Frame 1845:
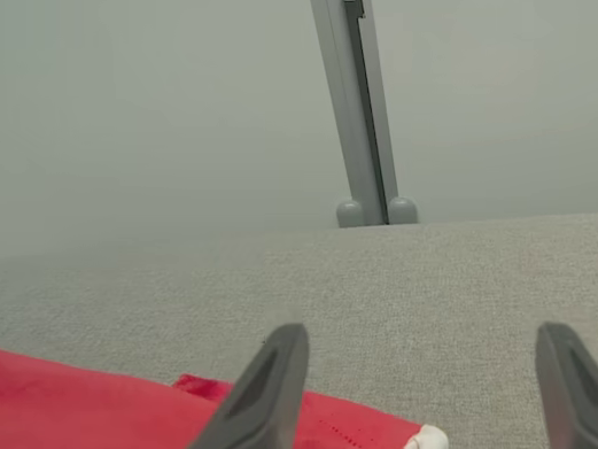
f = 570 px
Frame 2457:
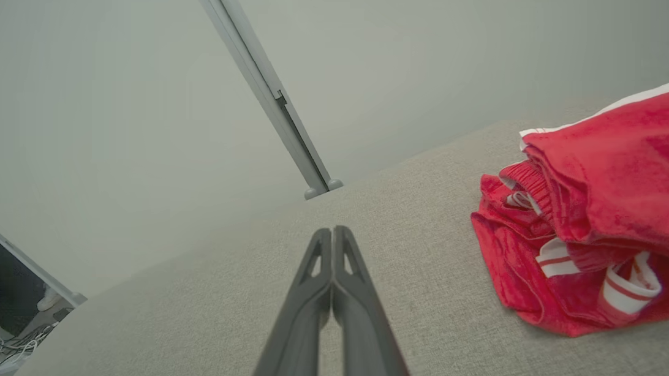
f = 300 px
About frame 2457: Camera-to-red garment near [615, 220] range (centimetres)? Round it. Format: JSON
{"result_cm": 14}
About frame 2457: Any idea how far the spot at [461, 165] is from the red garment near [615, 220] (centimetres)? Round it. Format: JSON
{"result_cm": 25}
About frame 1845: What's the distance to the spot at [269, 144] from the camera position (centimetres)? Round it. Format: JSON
{"result_cm": 80}
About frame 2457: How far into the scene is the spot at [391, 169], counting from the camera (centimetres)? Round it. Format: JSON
{"result_cm": 47}
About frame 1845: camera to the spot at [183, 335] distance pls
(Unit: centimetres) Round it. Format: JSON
{"result_cm": 36}
